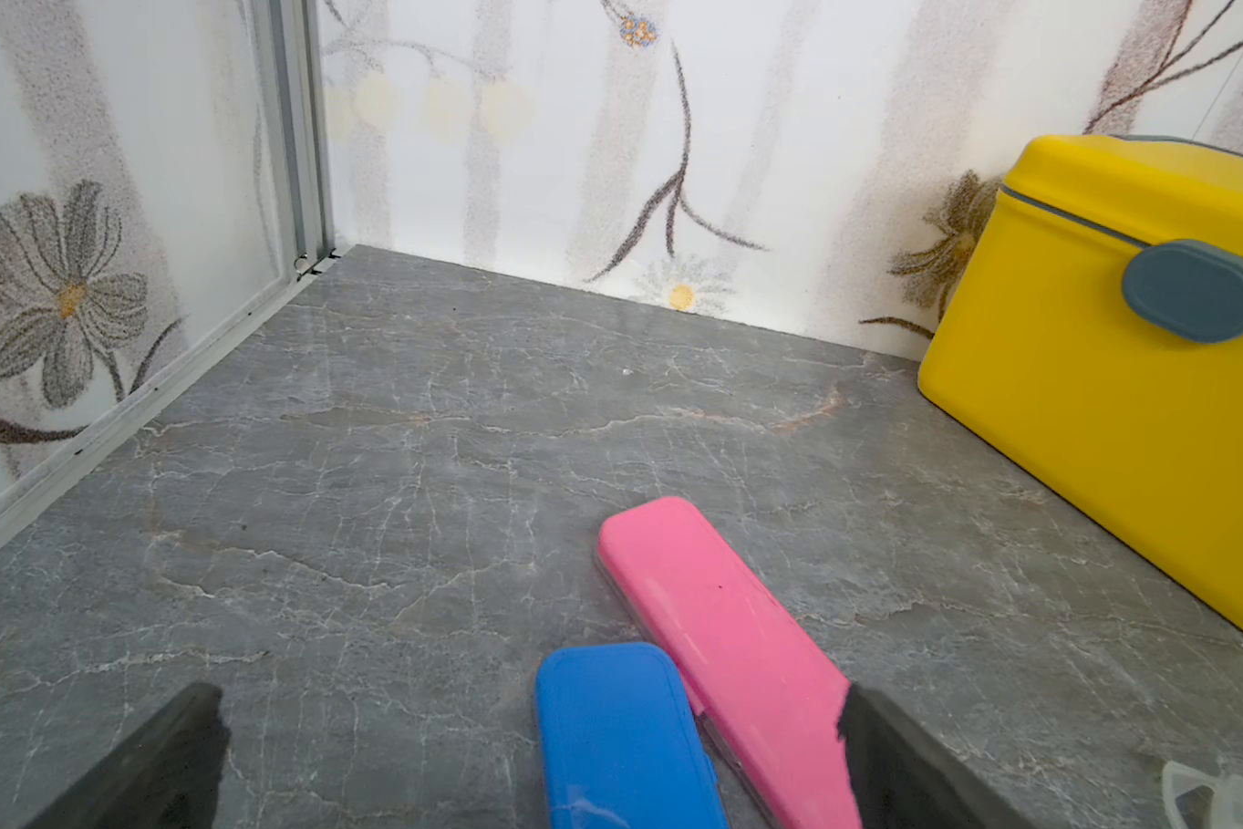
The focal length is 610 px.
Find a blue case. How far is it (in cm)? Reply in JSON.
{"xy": [636, 811], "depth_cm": 16.9}
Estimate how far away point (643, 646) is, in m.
0.210
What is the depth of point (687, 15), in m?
0.397
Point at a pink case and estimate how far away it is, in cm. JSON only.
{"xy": [763, 681], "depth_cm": 20.5}
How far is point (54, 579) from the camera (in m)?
0.229
